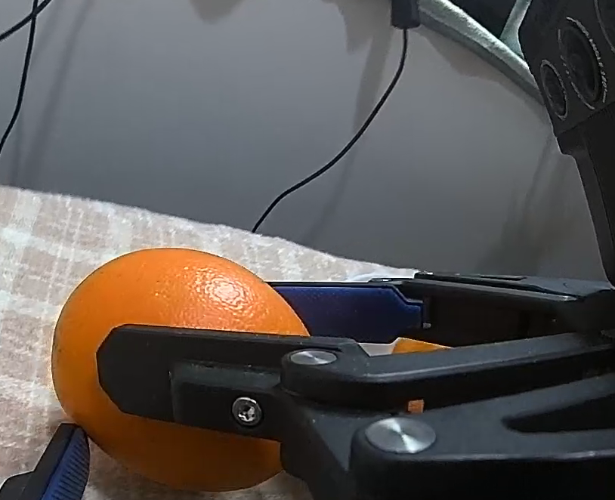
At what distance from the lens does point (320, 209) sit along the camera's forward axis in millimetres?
482

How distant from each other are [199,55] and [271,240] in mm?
173

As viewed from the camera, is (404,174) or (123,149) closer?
(123,149)

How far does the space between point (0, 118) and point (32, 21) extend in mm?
91

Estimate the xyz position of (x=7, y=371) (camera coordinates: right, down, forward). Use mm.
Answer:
(-103, 41, 132)

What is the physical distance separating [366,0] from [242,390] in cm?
36.6

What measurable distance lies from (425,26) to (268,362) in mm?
387

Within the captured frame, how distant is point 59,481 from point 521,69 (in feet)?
1.648

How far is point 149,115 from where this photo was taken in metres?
0.363

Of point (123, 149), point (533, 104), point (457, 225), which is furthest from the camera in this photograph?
point (457, 225)

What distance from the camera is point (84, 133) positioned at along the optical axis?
1.156 ft

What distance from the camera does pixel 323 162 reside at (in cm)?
44.5

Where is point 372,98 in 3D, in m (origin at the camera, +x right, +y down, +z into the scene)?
(0.064, -0.139, 0.412)

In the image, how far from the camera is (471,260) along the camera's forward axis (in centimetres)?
60.5

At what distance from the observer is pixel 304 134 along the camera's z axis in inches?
16.52

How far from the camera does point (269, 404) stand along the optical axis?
6.8 cm

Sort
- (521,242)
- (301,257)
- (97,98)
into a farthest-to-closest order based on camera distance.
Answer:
(521,242), (97,98), (301,257)

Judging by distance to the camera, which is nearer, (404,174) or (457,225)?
(404,174)

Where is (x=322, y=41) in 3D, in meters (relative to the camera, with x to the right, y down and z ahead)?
(0.020, -0.174, 0.364)

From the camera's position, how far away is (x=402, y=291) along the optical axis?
14.2 cm

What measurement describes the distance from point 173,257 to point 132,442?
47 mm

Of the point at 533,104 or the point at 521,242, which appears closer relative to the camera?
the point at 533,104

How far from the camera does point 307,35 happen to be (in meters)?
0.357
